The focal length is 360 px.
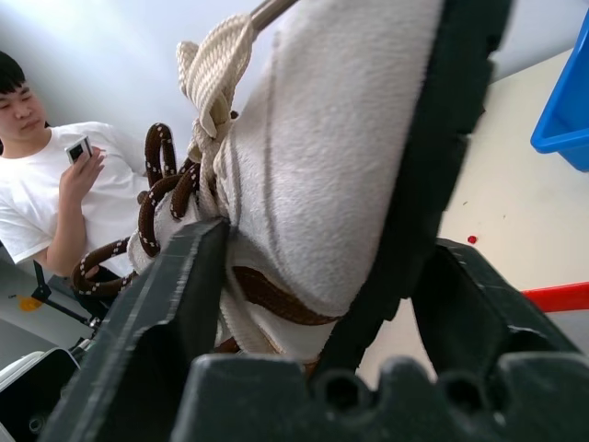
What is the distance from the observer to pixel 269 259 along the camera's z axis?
0.09 m

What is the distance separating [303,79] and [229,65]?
0.02 m

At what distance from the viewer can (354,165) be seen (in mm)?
68

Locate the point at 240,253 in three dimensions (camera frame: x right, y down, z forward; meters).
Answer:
(-0.013, 0.009, 0.097)

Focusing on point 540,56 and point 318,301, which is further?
point 540,56

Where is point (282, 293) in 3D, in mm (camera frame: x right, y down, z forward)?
(-2, 18, 92)

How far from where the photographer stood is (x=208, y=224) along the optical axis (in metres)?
0.10

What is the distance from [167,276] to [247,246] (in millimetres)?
29

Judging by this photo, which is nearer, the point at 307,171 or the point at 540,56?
the point at 307,171

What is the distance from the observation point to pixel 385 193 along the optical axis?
2.69 inches

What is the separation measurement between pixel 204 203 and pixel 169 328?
2.18 inches

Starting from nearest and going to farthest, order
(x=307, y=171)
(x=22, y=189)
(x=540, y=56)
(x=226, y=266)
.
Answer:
(x=307, y=171)
(x=226, y=266)
(x=540, y=56)
(x=22, y=189)

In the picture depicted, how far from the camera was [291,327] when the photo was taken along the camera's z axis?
0.329ft

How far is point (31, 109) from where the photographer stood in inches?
36.31

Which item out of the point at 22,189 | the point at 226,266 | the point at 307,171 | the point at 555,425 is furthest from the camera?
the point at 22,189

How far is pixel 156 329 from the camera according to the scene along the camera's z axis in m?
0.06

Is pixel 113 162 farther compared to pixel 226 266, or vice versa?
pixel 113 162

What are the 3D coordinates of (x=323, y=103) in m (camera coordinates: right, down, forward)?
(0.006, -0.022, 0.069)

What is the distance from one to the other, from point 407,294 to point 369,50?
0.162 feet

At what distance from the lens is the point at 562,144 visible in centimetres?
32.4

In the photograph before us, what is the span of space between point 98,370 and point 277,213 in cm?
4.3

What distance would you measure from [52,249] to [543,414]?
43.21 inches

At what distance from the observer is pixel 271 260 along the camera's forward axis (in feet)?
0.28
